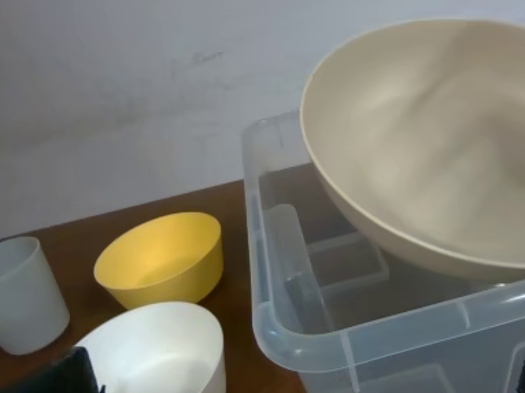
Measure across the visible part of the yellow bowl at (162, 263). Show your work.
Physical span ~ 11.3 cm
Opposite edges: (94, 267), (221, 254)
Span in pixels = sqrt((221 - 94)**2 + (267 - 254)**2) = 128 px
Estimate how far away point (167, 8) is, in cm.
52.9
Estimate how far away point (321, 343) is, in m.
0.160
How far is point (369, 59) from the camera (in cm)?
29.4
